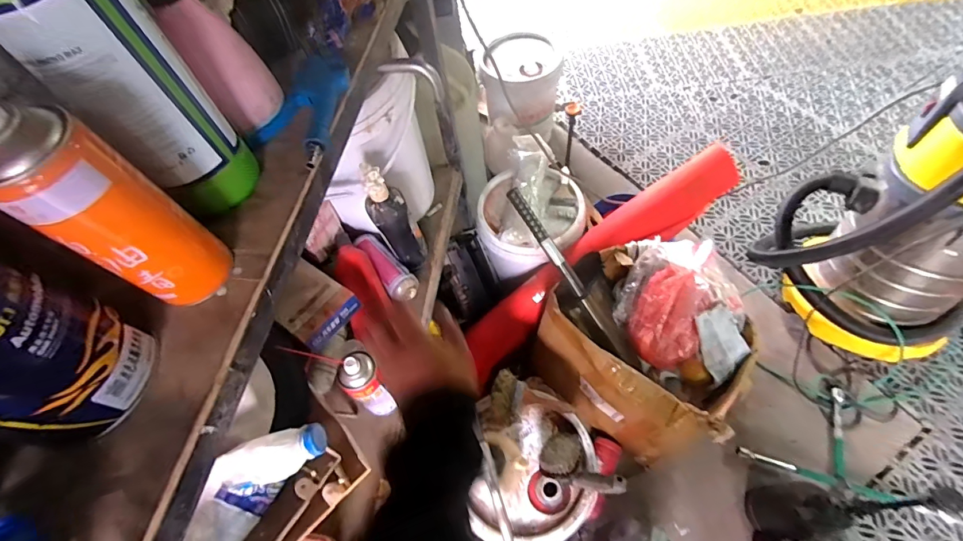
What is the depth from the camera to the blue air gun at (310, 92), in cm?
47.6
